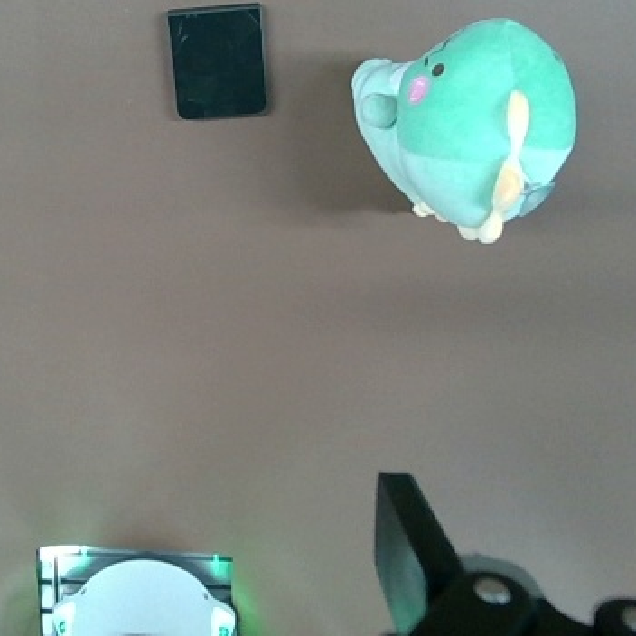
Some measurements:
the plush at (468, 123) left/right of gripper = right
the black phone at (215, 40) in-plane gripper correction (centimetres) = right by 1, up by 17
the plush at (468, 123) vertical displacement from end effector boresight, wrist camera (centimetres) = up by 9
